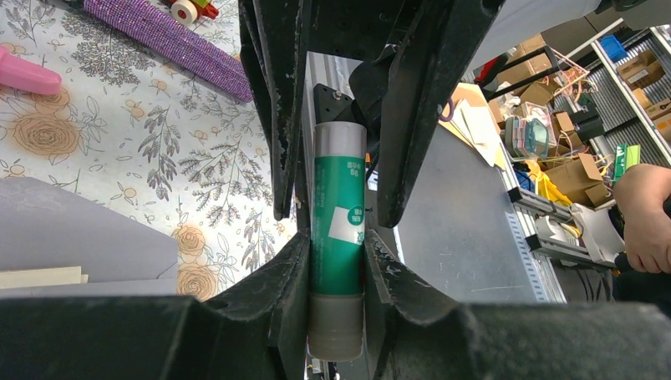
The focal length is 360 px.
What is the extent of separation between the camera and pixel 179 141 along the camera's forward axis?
36.5 cm

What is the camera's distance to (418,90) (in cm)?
11.1

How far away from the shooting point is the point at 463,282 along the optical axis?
0.531 meters

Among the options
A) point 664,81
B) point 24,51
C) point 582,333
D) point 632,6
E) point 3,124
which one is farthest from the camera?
point 664,81

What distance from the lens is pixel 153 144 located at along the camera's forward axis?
0.348 metres

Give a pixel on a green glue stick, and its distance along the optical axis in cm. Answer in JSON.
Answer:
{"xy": [337, 230], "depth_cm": 12.1}

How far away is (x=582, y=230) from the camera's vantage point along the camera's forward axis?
34.18 inches

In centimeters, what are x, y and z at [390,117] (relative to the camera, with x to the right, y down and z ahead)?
(2.1, -2.7, 13.4)

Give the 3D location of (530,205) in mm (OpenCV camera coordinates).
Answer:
(434, 35, 788)

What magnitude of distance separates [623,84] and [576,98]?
0.382 m

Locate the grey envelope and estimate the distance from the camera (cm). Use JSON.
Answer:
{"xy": [70, 230], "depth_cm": 27.2}

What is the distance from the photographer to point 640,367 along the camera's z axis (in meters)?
0.029

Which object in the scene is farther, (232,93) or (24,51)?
(232,93)

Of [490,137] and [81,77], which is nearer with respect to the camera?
[81,77]

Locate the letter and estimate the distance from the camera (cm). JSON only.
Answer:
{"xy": [31, 277], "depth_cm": 24.6}

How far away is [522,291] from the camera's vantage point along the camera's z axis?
0.623 m

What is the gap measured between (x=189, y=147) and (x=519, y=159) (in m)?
2.939

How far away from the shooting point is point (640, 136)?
10.501 ft

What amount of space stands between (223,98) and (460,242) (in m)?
0.413

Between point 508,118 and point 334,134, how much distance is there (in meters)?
3.042
